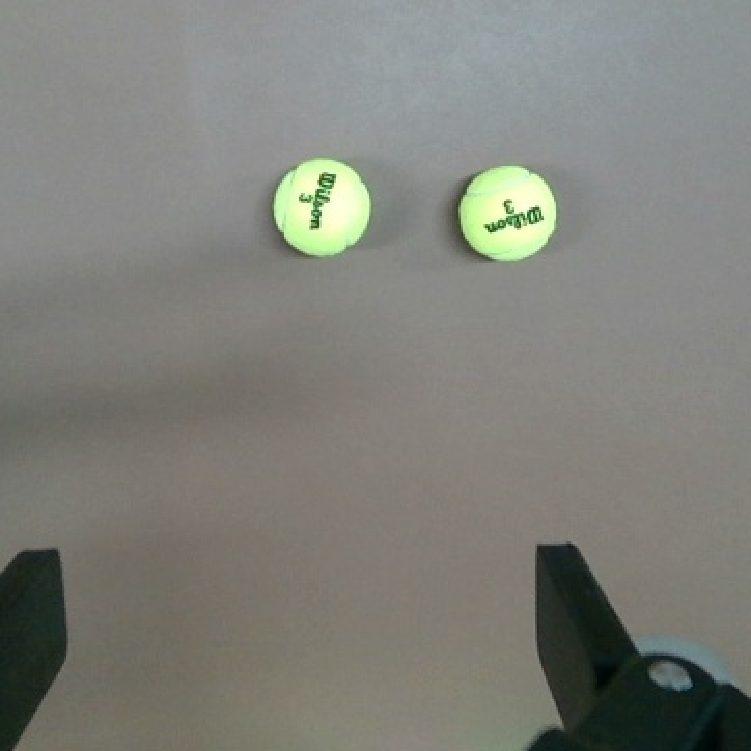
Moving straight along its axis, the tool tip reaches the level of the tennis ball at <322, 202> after 0.392 metres.
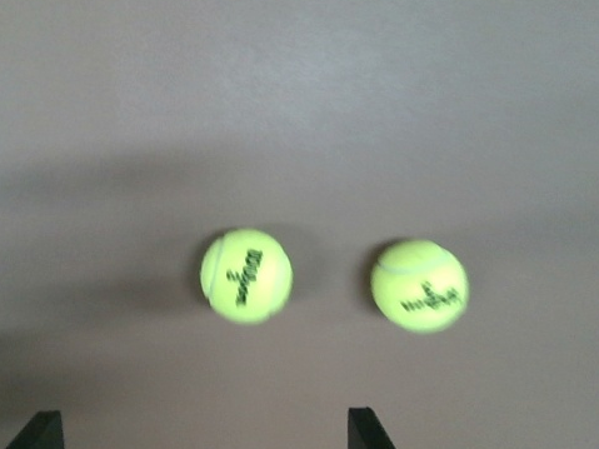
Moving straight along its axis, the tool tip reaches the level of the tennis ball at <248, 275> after 0.175 metres.
